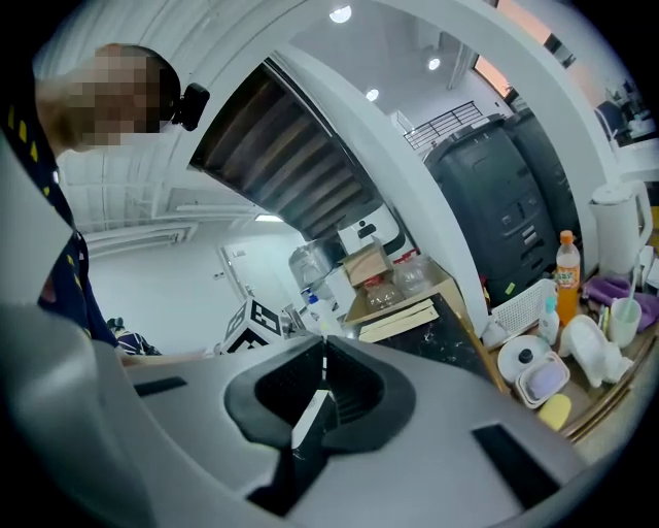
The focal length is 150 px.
camera to the spot at [407, 224] distance pls 4.3 feet
depth from camera for the spot at [352, 244] 4.5 feet
How far is it from the spot at [202, 245] over to the spot at [284, 186]? 6.1 feet
